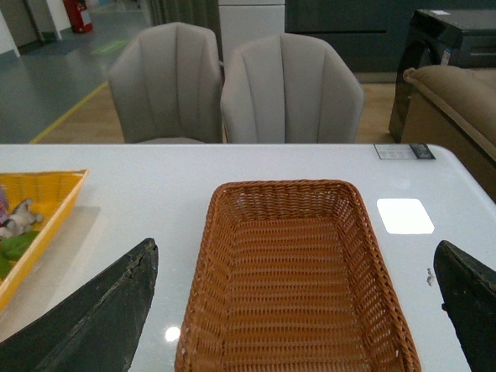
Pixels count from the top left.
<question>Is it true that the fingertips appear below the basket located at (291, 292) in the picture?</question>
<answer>No.</answer>
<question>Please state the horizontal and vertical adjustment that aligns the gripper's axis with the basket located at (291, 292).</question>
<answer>Right by 0.024 metres / down by 0.306 metres.</answer>
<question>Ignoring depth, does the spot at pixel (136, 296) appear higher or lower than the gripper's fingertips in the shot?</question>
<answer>Lower.</answer>
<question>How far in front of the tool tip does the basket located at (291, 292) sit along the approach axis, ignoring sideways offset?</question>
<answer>0.244 metres.</answer>
